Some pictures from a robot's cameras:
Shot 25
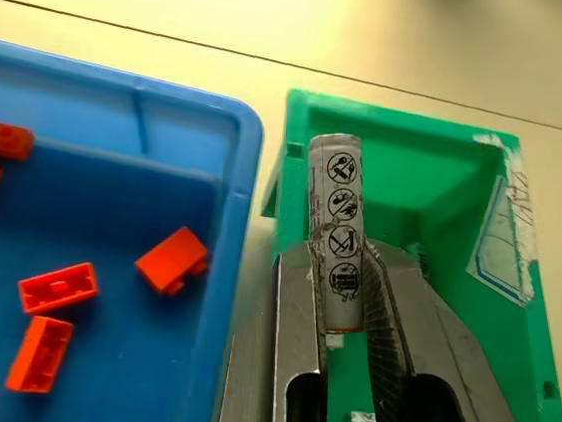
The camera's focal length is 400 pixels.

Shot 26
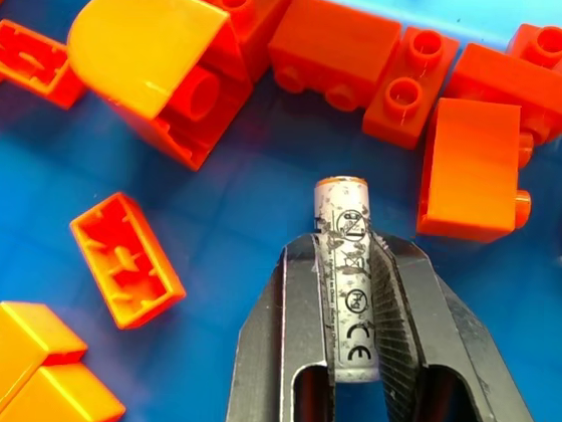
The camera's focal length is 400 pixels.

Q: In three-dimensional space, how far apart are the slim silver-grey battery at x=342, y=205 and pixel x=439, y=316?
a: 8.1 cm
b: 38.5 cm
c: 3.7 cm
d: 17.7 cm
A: c
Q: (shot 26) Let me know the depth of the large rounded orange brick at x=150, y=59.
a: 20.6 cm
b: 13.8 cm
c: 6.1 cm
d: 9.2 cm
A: d
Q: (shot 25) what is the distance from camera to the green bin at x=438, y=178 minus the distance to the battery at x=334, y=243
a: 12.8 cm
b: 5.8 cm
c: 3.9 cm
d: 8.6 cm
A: a
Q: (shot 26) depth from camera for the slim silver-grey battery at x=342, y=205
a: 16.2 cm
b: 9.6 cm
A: b
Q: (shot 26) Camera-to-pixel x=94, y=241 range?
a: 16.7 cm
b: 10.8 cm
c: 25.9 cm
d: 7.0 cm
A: b
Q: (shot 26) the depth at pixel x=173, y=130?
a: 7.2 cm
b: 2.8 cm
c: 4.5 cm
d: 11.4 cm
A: d
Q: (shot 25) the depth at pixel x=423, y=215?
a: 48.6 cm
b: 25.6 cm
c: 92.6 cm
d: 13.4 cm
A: b
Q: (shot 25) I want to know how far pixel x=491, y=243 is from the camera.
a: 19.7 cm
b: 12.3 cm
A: a
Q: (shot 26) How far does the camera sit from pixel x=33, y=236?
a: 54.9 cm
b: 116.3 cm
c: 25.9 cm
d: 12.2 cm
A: d
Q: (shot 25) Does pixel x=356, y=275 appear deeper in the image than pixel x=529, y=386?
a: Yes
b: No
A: b
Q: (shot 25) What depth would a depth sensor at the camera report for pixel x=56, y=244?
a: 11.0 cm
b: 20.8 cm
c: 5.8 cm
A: b
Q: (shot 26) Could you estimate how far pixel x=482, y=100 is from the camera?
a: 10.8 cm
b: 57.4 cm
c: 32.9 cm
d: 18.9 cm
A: a
